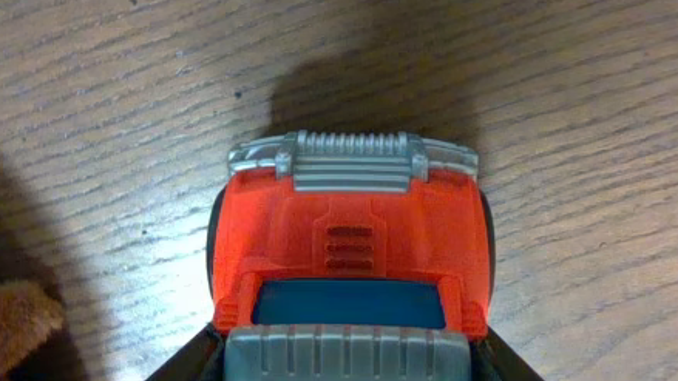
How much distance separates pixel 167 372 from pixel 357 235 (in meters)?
0.038

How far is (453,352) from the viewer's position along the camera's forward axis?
0.247 ft

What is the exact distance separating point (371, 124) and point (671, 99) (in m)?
0.075

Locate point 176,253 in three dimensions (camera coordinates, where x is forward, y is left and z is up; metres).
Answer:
(0.144, 0.046, -0.018)

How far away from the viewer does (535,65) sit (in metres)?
0.121

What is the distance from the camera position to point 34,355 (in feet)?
0.520

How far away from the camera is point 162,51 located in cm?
12.5

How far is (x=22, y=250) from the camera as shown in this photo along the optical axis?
5.76 inches

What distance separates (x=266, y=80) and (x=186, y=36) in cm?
2.2

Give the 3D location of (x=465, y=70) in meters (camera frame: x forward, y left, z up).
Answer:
(0.123, -0.031, 0.030)

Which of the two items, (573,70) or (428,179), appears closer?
(428,179)

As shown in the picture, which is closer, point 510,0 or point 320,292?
point 320,292

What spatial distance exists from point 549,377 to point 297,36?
123mm

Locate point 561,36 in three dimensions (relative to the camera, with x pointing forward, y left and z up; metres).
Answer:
(0.119, -0.054, 0.037)

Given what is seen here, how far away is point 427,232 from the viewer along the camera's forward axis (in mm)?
90

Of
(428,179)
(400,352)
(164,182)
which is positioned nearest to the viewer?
(400,352)

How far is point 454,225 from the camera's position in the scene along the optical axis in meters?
0.092

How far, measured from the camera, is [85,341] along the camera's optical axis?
0.156m

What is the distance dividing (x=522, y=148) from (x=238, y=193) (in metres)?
0.075

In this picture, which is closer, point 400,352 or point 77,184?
point 400,352

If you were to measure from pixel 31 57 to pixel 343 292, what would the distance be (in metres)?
0.104

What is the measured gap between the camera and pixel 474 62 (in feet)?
0.400

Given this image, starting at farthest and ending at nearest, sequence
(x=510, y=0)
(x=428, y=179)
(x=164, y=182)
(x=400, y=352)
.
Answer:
1. (x=164, y=182)
2. (x=510, y=0)
3. (x=428, y=179)
4. (x=400, y=352)
